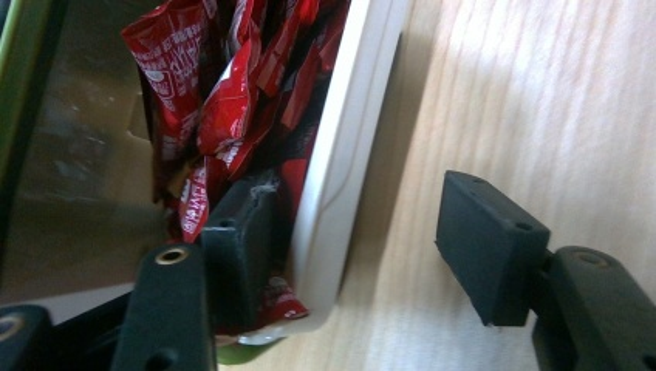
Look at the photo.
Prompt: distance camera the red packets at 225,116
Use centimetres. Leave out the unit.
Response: 9.8

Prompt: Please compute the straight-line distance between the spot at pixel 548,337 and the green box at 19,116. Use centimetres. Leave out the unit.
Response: 12.8

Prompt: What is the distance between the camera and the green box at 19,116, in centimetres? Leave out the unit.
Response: 8.0

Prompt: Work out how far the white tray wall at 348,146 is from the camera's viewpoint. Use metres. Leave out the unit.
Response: 0.098

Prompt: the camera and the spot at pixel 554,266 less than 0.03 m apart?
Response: No.

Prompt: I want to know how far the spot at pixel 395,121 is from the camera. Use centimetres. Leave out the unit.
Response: 15.8

